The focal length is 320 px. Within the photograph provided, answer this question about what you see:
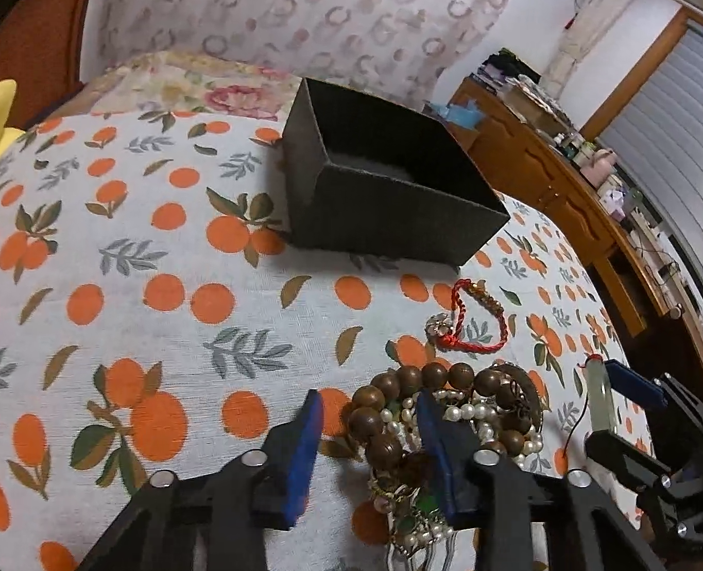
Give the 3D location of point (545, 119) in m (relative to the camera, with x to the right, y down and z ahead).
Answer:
(1.020, -0.941, 1.309)

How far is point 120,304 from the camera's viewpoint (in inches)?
4.55

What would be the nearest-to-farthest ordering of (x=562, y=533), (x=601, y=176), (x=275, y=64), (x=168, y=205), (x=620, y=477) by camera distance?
(x=562, y=533), (x=620, y=477), (x=168, y=205), (x=601, y=176), (x=275, y=64)

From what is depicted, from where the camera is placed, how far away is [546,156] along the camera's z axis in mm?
1274

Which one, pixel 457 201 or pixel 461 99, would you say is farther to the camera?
pixel 461 99

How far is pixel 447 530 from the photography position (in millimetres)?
99

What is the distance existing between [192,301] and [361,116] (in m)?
0.192

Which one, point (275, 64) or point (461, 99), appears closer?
point (275, 64)

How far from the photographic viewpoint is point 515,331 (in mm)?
211

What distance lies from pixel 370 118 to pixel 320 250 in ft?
0.437

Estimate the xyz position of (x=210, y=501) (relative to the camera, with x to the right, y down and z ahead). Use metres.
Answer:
(-0.037, 0.052, 0.060)

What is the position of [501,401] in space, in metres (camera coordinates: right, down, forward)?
(0.072, 0.054, 0.132)

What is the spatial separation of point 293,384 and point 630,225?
1812 millimetres

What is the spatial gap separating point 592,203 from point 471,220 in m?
1.354

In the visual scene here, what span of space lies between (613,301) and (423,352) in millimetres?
1325

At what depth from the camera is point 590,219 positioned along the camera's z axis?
107.3cm

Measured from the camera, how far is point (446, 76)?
5.802 feet

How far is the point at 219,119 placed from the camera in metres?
0.226

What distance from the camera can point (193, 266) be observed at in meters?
0.142

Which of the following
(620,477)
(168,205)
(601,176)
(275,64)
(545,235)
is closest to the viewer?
(620,477)

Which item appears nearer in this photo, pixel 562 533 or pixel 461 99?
pixel 562 533

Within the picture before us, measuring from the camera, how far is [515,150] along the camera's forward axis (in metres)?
1.445

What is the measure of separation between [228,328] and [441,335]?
0.373ft
